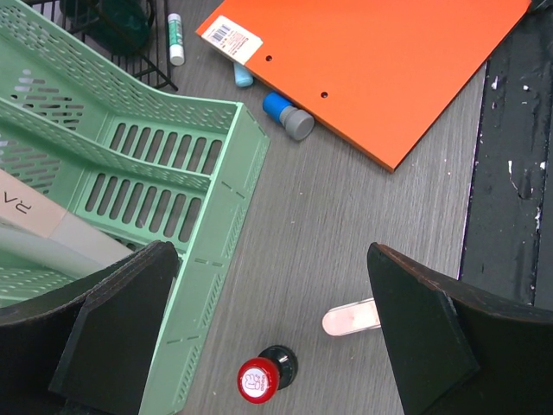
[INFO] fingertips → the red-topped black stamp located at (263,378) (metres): 0.179
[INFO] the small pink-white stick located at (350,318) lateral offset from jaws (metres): right: 0.070
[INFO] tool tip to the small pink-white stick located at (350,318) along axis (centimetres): 3.8
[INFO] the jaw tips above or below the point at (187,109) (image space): below
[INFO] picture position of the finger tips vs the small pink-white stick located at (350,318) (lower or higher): higher
